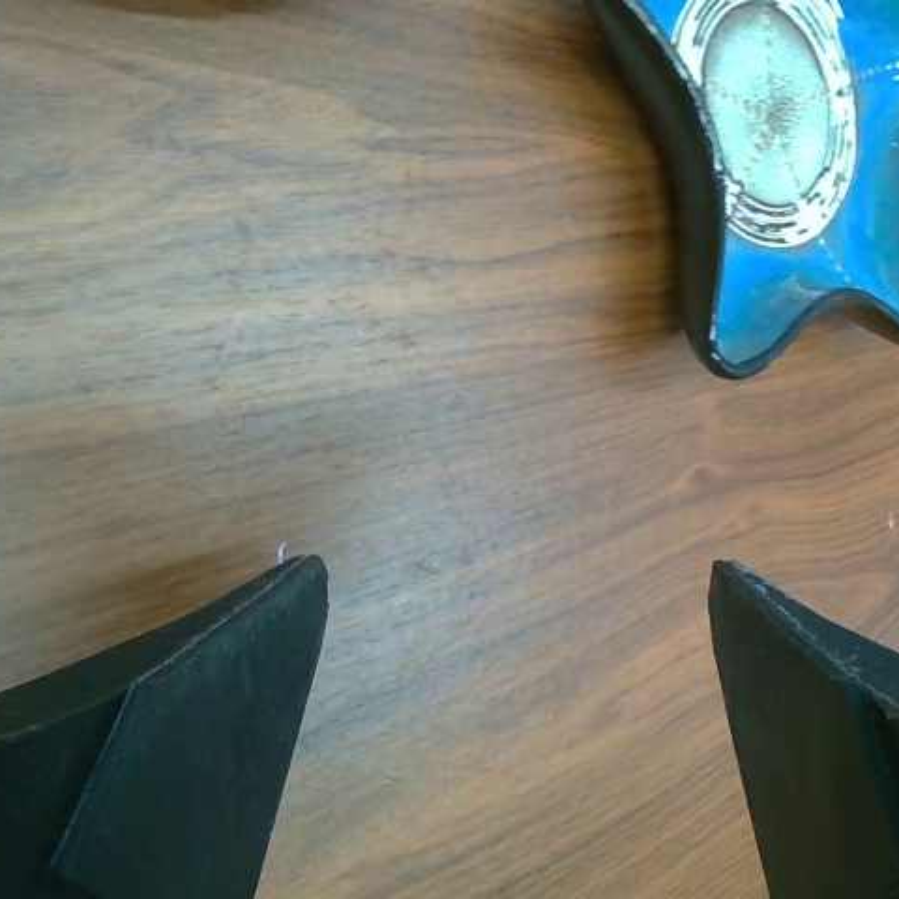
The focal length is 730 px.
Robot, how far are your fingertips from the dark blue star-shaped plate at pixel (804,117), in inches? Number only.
9.4
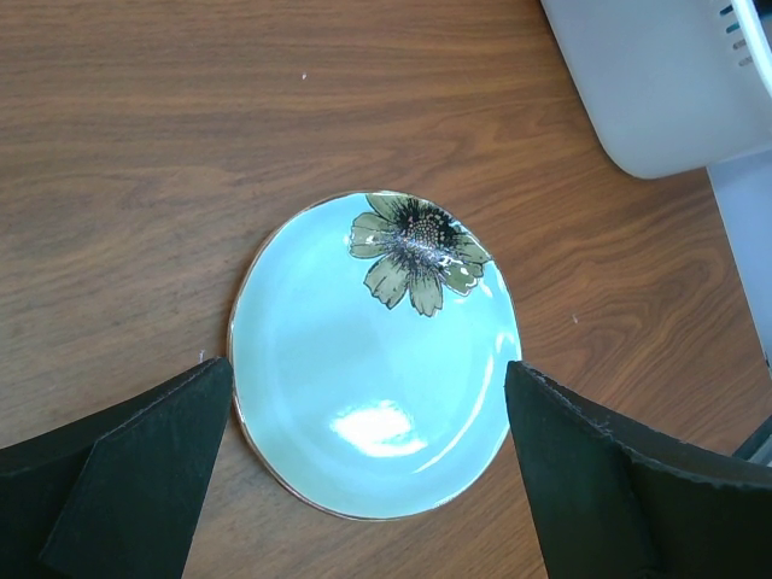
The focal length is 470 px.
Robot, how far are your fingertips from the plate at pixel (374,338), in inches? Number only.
5.8
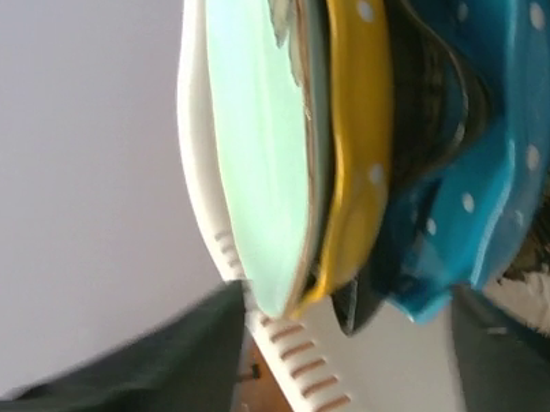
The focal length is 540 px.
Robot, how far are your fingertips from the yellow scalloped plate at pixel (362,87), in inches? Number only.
2.3
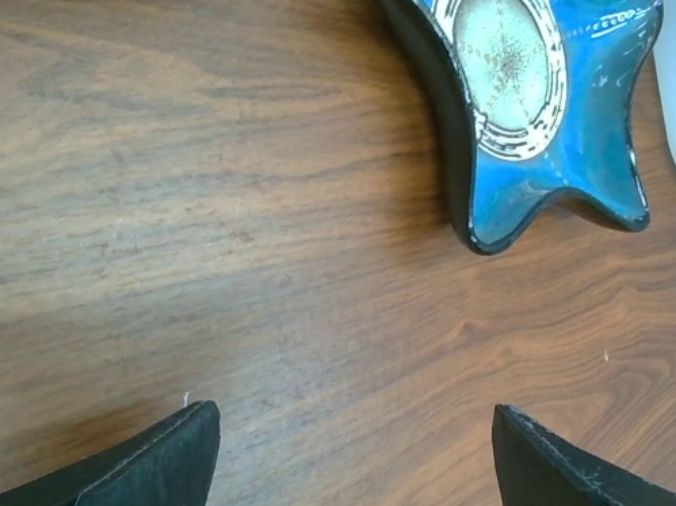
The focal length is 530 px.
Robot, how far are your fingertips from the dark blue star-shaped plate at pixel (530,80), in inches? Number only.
9.2
